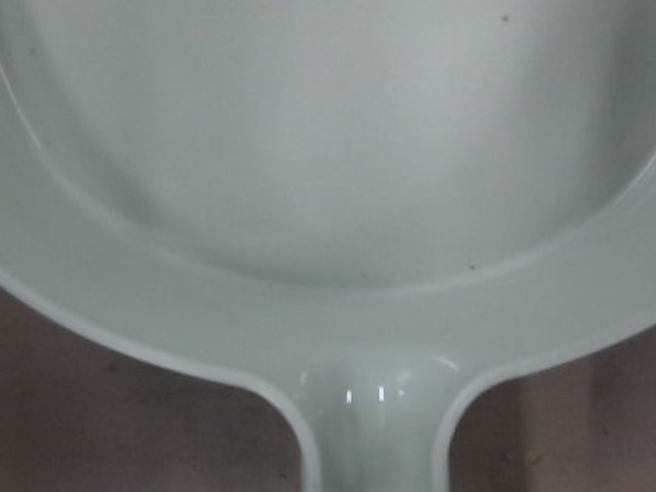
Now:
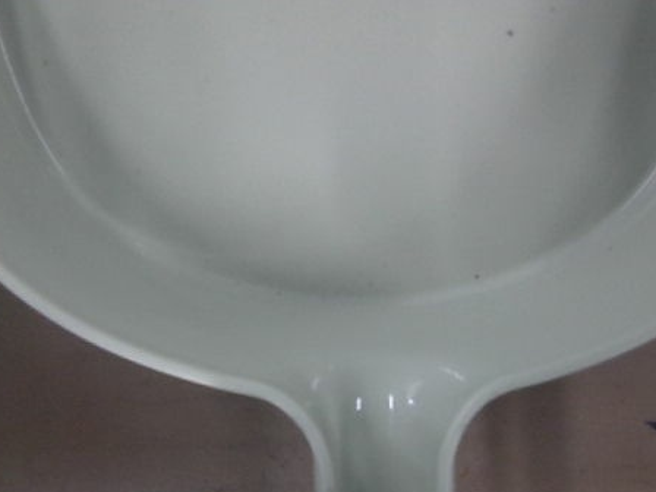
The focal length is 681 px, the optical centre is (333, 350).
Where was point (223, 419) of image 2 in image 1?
[217, 422]
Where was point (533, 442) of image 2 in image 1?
[643, 465]
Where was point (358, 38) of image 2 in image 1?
out of view
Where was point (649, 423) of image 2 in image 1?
out of view
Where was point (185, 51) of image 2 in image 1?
out of view
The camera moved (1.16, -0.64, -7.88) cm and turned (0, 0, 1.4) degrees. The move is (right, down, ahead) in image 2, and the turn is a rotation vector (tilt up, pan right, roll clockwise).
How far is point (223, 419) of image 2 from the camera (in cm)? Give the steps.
Match in image 1: (217, 422)
Lens distortion: small
Corrected for the turn = (217, 422) rotated by (0, 0, -1.4) degrees = (219, 425)
Parallax in y = 425 - 419 = 6 px, too small to triangulate
Depth ≈ 28.6 cm
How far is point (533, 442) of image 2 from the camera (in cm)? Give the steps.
Match in image 1: (643, 465)
Lens distortion: small
Corrected for the turn = (643, 465) rotated by (0, 0, -1.4) degrees = (646, 457)
Parallax in x = 646 - 533 = 113 px
Pixels from centre = 646 - 333 = 313 px
Depth = (focal length × move right - pixels from centre × move ahead) / parallax = (681 × 1.16 - 313 × (-7.88)) / 113 = (789.96 - (-2466.44)) / 113 = 3256.4 / 113 = 28.8 cm
